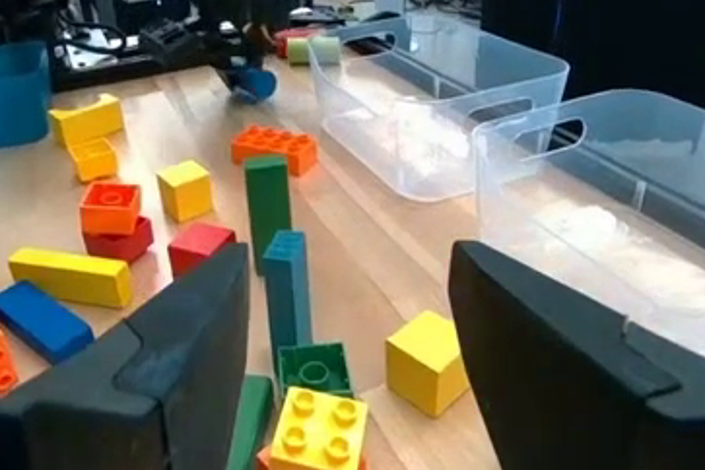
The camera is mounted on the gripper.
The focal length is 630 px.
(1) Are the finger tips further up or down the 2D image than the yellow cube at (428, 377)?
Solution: up
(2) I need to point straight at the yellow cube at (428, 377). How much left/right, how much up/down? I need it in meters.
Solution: right 0.051 meters, down 0.128 meters
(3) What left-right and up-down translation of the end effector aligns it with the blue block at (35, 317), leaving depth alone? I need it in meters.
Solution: left 0.152 meters, down 0.141 meters
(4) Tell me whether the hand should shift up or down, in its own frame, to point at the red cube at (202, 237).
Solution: down
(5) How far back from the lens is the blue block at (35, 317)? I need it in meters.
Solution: around 0.348 meters
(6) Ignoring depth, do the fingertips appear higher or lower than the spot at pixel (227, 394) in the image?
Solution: higher
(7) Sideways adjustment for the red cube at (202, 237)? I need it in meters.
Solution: left 0.064 meters
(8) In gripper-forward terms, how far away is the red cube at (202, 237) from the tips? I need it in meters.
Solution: around 0.247 meters
